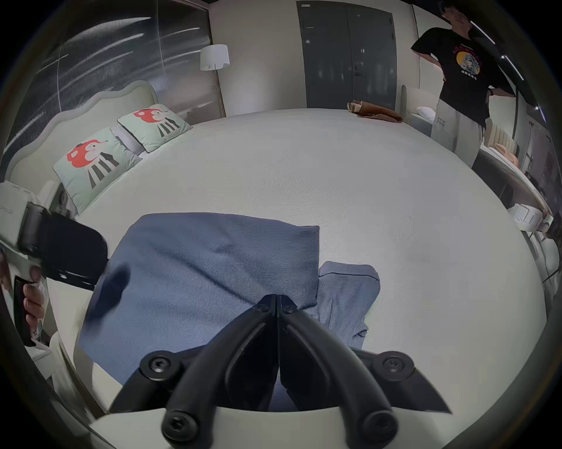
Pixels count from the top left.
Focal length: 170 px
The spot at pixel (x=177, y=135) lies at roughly 34 inches from the camera.
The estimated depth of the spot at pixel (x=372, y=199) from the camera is 8 inches.
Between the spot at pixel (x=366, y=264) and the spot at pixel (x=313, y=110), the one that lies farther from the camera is the spot at pixel (x=313, y=110).
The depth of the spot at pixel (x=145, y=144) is 27 inches.
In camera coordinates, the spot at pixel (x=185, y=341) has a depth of 4 inches.
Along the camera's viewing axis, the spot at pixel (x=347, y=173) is 10 inches out.
